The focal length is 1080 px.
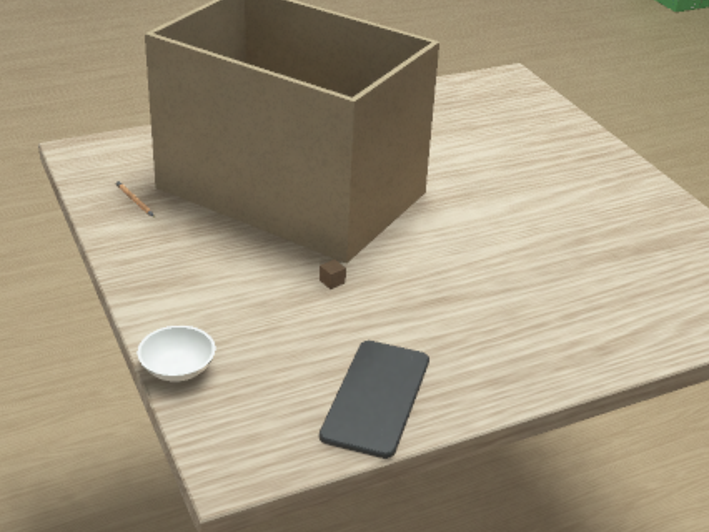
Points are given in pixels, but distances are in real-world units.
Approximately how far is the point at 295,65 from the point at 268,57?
0.04 metres

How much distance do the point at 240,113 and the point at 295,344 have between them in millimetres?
295

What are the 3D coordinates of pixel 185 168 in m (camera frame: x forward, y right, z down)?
(1.386, -0.217, -0.125)

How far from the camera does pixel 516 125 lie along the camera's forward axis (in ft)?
5.32

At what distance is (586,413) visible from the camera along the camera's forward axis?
1.15 meters

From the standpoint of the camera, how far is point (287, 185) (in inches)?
51.32

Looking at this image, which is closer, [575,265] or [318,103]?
[318,103]

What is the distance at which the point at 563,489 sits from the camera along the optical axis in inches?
77.82

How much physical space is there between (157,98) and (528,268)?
0.51 meters

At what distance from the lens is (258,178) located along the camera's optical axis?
132.4 centimetres

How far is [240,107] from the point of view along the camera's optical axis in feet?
4.21

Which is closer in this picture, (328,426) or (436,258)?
(328,426)

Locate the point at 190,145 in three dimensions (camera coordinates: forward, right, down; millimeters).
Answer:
(1360, -206, -152)

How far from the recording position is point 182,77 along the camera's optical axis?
1.31 m

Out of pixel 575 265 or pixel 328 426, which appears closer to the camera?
pixel 328 426

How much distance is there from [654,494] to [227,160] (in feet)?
3.60

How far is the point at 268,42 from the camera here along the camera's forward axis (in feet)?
4.80
